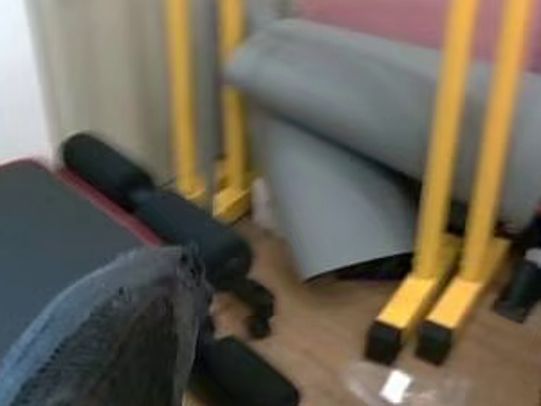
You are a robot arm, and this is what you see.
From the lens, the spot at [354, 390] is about 1.10 meters away.
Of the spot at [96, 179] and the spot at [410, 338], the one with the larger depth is the spot at [410, 338].
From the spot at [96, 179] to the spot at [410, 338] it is 0.64 meters.
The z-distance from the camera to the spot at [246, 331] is 1.25 meters.
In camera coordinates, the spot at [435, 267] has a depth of 1.26 meters.
